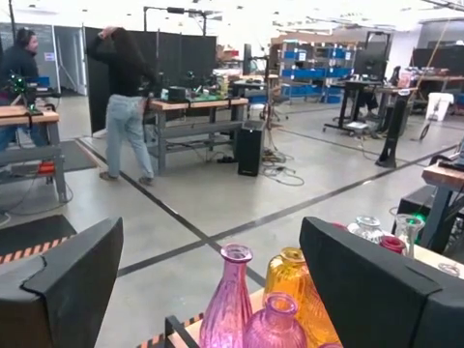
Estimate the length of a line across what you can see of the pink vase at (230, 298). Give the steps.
Real size ≈ 4.2 cm
Opposite edges: (213, 294), (251, 304)
Size in the image = √((251 − 213)² + (304 − 294)²) = 39 px
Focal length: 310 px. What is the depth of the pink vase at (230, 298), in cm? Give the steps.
Depth = focal length × real size ÷ size in the image = 310 × 4.2 ÷ 39 = 33.4 cm
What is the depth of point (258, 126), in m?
3.794
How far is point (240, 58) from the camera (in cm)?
507.5
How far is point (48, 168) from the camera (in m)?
2.962
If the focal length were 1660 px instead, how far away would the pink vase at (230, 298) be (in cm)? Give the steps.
Depth = focal length × real size ÷ size in the image = 1660 × 4.2 ÷ 39 = 178.8 cm
